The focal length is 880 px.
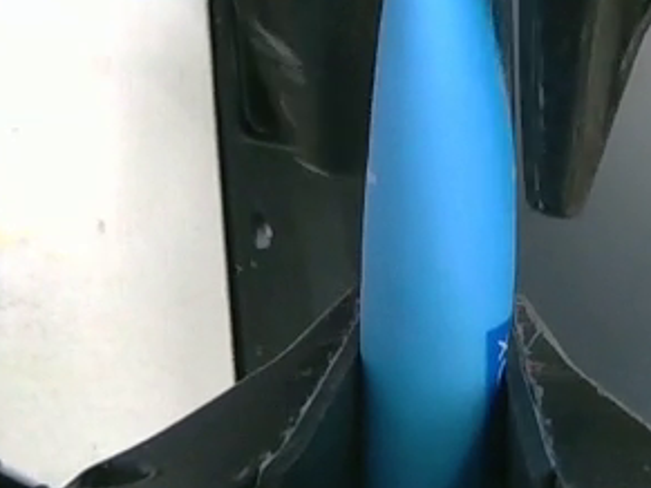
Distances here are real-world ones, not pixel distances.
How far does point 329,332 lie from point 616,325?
45.0cm

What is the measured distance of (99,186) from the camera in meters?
0.43

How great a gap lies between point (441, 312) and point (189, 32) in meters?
0.41

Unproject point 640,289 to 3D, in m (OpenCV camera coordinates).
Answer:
(0.204, 0.030, 0.550)

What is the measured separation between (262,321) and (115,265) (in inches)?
2.83

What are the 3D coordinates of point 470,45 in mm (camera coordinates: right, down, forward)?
(17, -23, 99)

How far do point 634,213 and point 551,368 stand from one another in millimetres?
513

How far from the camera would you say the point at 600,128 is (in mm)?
111

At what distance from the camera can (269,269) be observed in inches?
17.53

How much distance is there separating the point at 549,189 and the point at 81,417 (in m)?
0.31

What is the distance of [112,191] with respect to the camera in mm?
427

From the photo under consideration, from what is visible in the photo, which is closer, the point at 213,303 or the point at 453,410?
the point at 453,410

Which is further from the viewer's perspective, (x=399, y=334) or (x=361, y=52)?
(x=361, y=52)

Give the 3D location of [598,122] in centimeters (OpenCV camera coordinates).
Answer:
(3.5, -1.6, 10.9)

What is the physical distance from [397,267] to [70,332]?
1.031 ft

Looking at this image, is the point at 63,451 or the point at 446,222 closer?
the point at 446,222

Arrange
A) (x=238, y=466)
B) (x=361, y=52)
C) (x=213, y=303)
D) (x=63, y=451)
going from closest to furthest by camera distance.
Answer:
(x=238, y=466) < (x=361, y=52) < (x=63, y=451) < (x=213, y=303)

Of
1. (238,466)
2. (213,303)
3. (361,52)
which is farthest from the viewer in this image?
(213,303)

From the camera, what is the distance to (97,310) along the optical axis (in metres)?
0.40

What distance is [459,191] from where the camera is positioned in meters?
0.10

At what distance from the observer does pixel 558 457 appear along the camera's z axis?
76 mm

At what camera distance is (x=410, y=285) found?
10.1cm

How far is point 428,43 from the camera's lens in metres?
0.10
